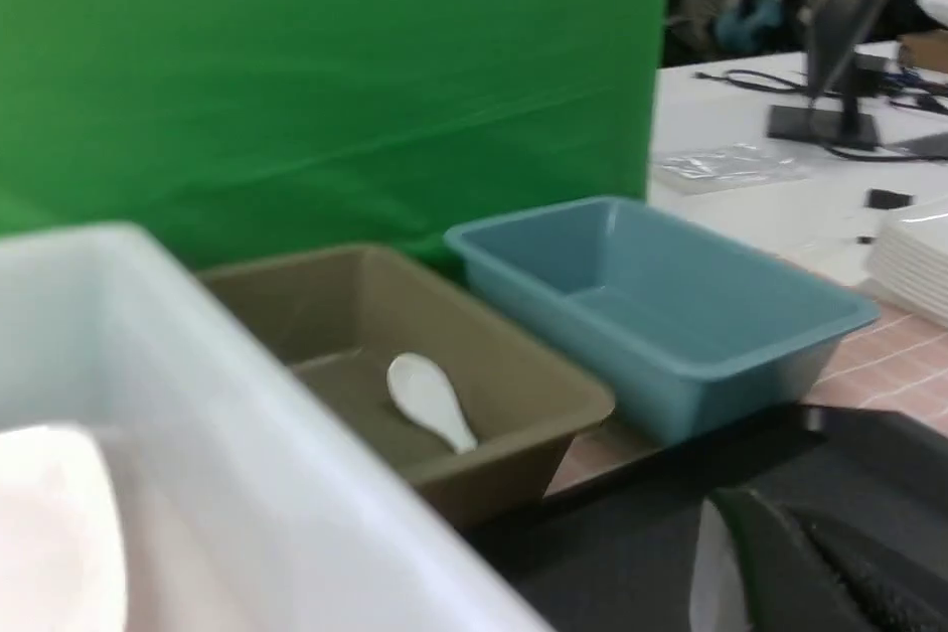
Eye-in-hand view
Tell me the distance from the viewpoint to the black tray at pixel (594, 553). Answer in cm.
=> I'd estimate 56.4 centimeters.
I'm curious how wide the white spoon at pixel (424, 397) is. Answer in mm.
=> Roughly 40 millimeters.
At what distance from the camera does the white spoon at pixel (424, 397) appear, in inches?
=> About 26.9 inches from the camera.
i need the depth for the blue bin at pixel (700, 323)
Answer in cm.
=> The camera is 84.0 centimeters from the blue bin at pixel (700, 323).
